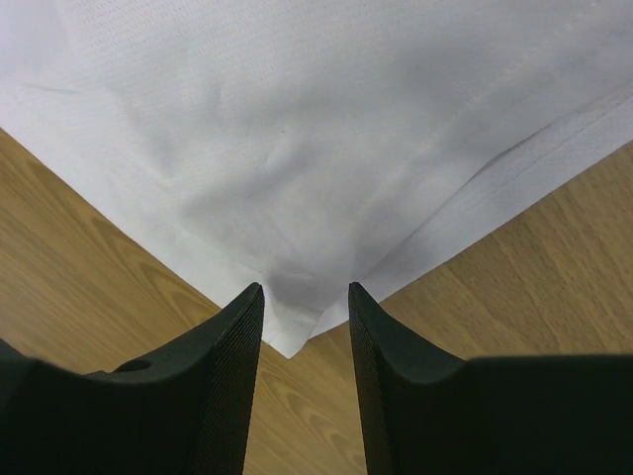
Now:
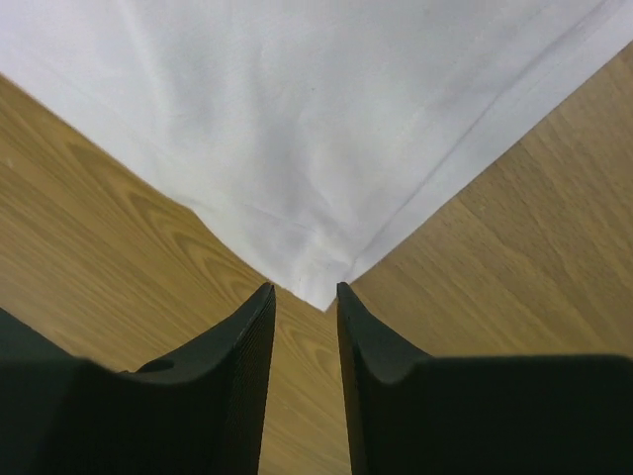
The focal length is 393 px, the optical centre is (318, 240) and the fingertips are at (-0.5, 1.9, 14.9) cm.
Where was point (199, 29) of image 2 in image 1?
[153, 58]
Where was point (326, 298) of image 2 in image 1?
[294, 346]
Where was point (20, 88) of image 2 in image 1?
out of view
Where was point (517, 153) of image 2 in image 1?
[516, 228]
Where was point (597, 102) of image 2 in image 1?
[613, 184]
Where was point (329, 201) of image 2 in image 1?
[297, 249]
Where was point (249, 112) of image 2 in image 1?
[211, 149]
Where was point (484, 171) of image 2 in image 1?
[478, 242]
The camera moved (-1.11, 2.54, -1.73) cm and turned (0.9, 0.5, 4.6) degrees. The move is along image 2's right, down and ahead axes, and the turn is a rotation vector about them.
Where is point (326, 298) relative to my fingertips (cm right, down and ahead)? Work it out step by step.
In image 1: (294, 346)
Lens distortion: small
With the camera's turn undone = (294, 346) rotated by (-0.9, -0.5, -4.6) degrees = (299, 354)
Parallax in y = 354 - 298 = 56 px
Pixels from centre = 354 - 240 = 114 px
Depth = (focal length × move down - pixels from centre × move ahead) / parallax = (393 × 2.54 - 114 × (-1.73)) / 56 = (998.22 - (-197.22)) / 56 = 1195.44 / 56 = 21.3 cm
Right of the camera = (x - centre x) × depth / focal length = (326 - 318) × 21.3 / 393 = 0.4 cm
Down from the camera = (y - centre y) × depth / focal length = (298 - 240) × 21.3 / 393 = 3.1 cm
Offset = (right, down, depth) - fingertips = (0.4, 3.1, 21.3) - (-0.5, 1.9, 14.9) = (0.9, 1.2, 6.4) cm
Between the fingers? no
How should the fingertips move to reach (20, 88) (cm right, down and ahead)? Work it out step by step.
In image 1: out of view, so can't triangulate
Depth by eye ≈ 17.5 cm
Right of the camera ≈ -13.5 cm
Down from the camera ≈ -6.9 cm
Offset = (right, down, depth) - fingertips = (-13.5, -6.9, 17.5) - (-0.5, 1.9, 14.9) = (-13.0, -8.8, 2.6) cm
Between the fingers? no
